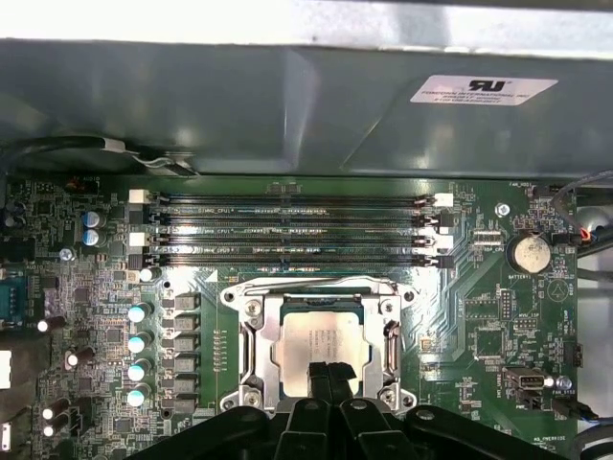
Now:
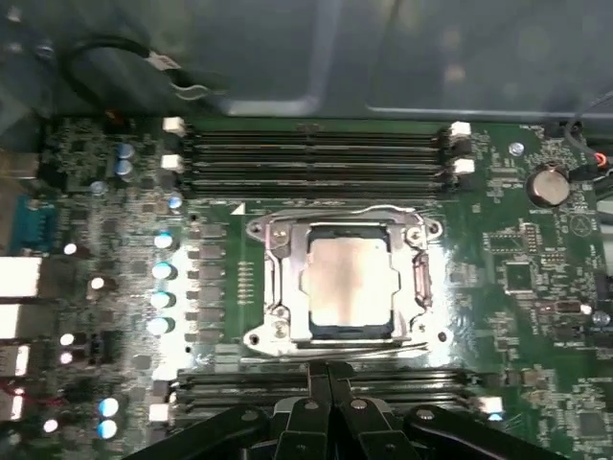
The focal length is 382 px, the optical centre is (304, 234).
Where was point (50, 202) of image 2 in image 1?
[18, 270]
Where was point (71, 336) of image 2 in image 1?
[51, 411]
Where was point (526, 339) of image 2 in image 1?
[489, 402]
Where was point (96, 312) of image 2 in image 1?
[75, 379]
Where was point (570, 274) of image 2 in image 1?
[540, 340]
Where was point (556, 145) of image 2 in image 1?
[544, 204]
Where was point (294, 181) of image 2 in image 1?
[268, 247]
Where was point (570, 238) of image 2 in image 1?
[545, 303]
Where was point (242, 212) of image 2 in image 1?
[216, 279]
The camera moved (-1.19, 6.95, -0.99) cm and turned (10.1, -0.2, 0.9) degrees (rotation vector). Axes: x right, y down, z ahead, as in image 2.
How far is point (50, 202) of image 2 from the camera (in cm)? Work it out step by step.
In image 1: (18, 270)
Lens distortion: small
With the camera's turn undone = (18, 270) rotated by (-10.1, 0.2, -0.9) degrees = (12, 344)
Disparity in y = 344 − 202 = 142 px
Pixels from centre = 344 − 234 = 110 px
Depth = (focal length × move down − pixels from centre × move ahead) ÷ disparity = (382 × 6.95 − 110 × (-0.99)) ÷ 142 = (2654.9 − (-108.9)) ÷ 142 = 2763.8 ÷ 142 = 19.5 cm
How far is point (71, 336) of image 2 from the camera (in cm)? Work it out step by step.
In image 1: (51, 411)
Lens distortion: small
With the camera's turn undone = (51, 411) rotated by (-10.1, 0.2, -0.9) degrees = (29, 505)
Disparity in y = 505 − 336 = 169 px
Pixels from centre = 505 − 234 = 271 px
Depth = (focal length × move down − pixels from centre × move ahead) ÷ disparity = (382 × 6.95 − 271 × (-0.99)) ÷ 169 = (2654.9 − (-268.29)) ÷ 169 = 2923.19 ÷ 169 = 17.3 cm
